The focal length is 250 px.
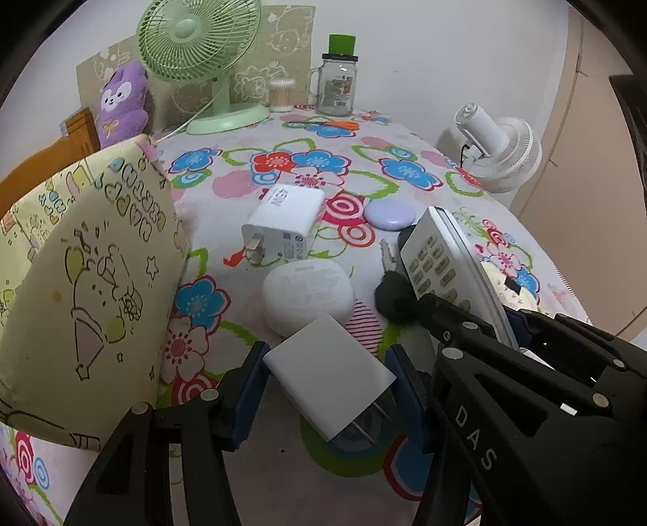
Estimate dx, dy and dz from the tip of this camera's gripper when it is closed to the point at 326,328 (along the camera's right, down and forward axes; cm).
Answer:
(0.1, -1.4, -2.0)

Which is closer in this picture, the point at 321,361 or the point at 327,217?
the point at 321,361

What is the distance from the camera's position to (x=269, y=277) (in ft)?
0.453

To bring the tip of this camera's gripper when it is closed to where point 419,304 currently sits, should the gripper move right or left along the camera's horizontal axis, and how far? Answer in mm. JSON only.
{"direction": "right", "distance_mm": 53}

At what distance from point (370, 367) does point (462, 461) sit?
0.058 m

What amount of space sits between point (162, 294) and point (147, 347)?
3.5cm

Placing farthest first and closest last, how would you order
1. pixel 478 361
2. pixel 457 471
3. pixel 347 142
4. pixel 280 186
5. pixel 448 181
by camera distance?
pixel 347 142, pixel 448 181, pixel 280 186, pixel 478 361, pixel 457 471

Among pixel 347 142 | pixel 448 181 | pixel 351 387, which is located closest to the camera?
pixel 351 387

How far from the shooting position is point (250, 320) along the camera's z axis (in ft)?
0.464

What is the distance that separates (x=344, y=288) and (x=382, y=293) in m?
0.032

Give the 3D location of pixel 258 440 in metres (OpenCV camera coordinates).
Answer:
(-0.033, 0.076, 0.100)

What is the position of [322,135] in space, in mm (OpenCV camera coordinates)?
(-5, -228, 338)

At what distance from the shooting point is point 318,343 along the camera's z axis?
105mm

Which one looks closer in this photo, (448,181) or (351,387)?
(351,387)

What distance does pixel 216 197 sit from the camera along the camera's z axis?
21.7 cm

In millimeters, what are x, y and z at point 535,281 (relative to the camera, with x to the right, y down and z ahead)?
(205, -2, 180)

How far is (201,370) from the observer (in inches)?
4.69

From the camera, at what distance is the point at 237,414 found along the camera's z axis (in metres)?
0.069

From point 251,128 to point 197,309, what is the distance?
361 millimetres

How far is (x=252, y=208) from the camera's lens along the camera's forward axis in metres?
0.207

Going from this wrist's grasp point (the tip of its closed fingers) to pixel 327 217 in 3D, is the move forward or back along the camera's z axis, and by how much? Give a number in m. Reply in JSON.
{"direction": "forward", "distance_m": 0.074}

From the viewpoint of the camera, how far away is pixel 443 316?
4.31 inches

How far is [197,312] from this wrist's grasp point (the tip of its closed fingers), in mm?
82

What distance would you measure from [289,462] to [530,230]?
4.366ft

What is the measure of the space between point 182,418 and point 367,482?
3.50 inches

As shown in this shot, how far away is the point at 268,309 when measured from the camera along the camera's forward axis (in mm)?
128

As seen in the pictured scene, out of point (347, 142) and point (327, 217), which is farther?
point (347, 142)
